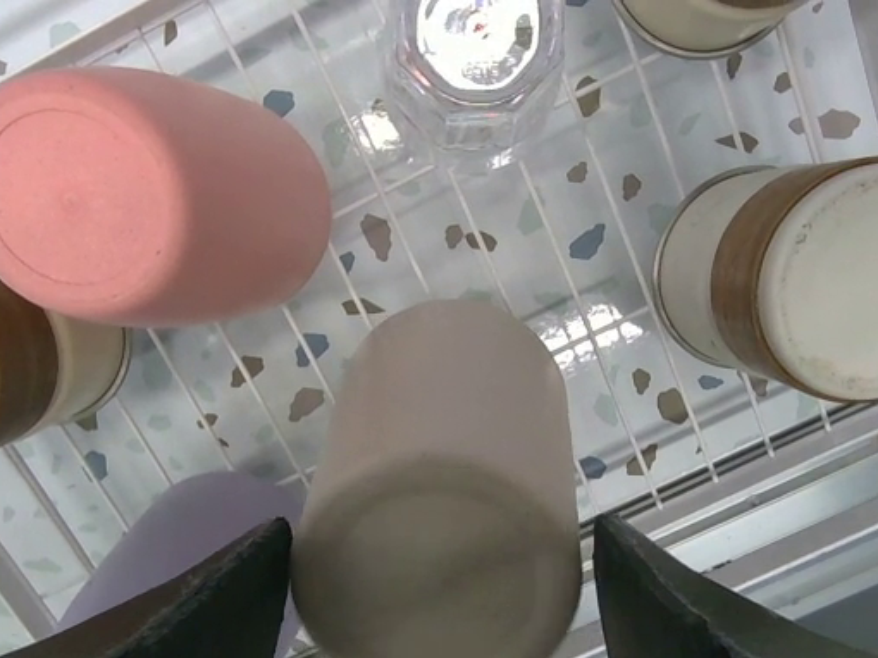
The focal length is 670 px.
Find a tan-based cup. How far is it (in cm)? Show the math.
Location: (832, 279)
Edges: (822, 164), (822, 397)
Span in pixels = 397 − 164 = 233 px
Actual span ≈ 6.4 cm
Depth = focal length × actual span / span in pixels = 670 × 6.4 / 233 = 18.4 cm
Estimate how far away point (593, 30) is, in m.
0.278
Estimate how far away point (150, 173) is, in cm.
14.5
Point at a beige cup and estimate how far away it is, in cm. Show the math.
Location: (438, 564)
Edges: (306, 511), (574, 494)
Span in pixels = √((574 − 306)² + (511 − 494)²) = 269 px
Actual span ≈ 5.6 cm
Depth = focal length × actual span / span in pixels = 670 × 5.6 / 269 = 13.9 cm
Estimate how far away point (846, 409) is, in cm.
32.7
